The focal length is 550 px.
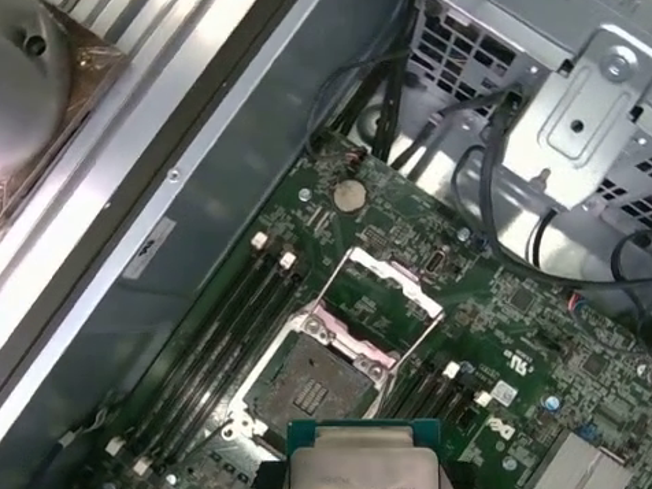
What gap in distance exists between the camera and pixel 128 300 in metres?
0.241

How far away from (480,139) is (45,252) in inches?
11.78

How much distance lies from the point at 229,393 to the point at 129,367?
0.198 feet

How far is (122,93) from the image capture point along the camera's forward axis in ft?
1.242

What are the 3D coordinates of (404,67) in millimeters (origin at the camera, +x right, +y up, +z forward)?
(50, 112, 350)

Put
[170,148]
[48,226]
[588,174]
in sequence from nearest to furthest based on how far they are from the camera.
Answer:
[170,148] < [588,174] < [48,226]

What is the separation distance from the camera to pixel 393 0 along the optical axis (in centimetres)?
32.4

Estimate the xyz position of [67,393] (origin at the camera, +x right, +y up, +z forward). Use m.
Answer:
(-0.122, -0.070, 0.253)

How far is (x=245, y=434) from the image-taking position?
319 millimetres

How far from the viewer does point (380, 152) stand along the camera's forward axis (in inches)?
13.89

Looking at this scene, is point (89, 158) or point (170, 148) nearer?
point (170, 148)

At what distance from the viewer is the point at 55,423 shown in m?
0.263

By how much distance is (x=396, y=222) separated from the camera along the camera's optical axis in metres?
0.337

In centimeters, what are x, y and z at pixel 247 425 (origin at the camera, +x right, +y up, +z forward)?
(-4.7, -10.8, 31.9)

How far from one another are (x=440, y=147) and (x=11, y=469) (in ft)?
0.972

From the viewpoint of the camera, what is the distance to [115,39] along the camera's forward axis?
384mm

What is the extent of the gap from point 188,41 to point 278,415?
258 millimetres

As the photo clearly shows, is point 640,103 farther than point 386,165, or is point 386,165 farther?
point 386,165

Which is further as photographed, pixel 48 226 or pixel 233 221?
pixel 48 226

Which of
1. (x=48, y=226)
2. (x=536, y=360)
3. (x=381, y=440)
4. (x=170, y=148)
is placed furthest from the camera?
(x=48, y=226)

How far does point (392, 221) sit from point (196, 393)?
159mm

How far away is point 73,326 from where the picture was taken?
0.610 feet

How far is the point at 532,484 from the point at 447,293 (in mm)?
123
